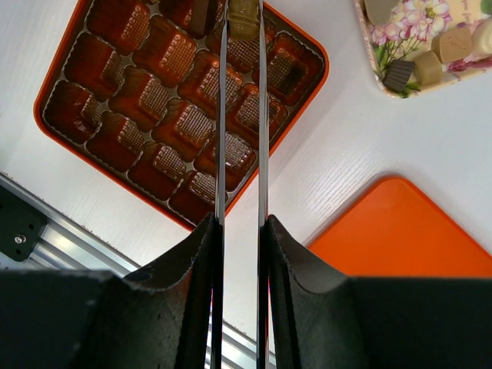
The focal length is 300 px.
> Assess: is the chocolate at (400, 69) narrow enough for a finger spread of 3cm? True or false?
true
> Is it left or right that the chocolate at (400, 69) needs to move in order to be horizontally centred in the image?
left
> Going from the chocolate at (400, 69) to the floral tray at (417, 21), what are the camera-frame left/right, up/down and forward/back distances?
1.5cm to the right; 4.1cm up; 0.2cm forward
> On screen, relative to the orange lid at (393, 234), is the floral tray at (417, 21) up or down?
up
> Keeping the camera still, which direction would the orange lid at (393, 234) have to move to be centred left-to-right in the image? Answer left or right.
left
